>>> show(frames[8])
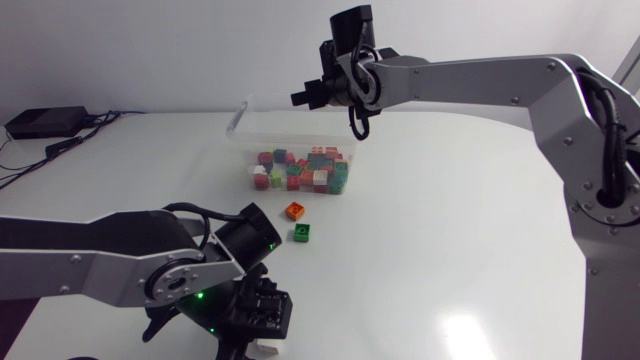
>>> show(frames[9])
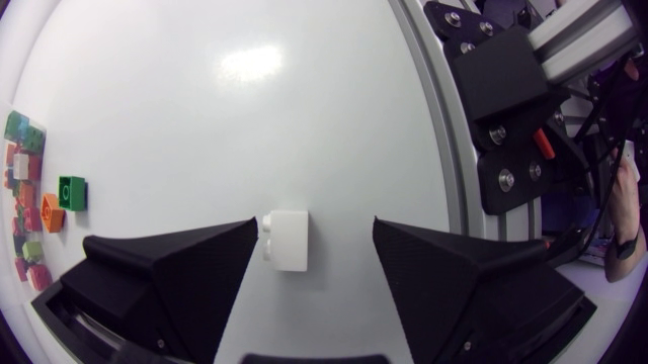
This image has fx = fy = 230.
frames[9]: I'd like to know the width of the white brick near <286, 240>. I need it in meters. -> about 0.021 m
